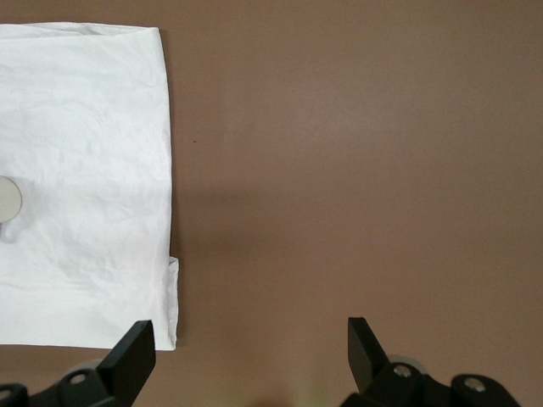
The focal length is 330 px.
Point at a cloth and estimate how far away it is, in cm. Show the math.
Pixel: (85, 170)
Opposite edges: (89, 24), (89, 347)
Size in pixels = 347 - 24 = 323 px
True size ≈ 60.7 cm
Distance = focal length * true size / size in pixels = 330 * 60.7 / 323 = 62.0 cm
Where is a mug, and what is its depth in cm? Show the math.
Pixel: (7, 202)
Opposite edges: (11, 180), (11, 220)
Size in pixels = 220 - 180 = 40 px
True size ≈ 7.2 cm
Distance = focal length * true size / size in pixels = 330 * 7.2 / 40 = 59.4 cm
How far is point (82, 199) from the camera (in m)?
0.61
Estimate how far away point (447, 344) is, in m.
0.66
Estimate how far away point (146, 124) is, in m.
0.59
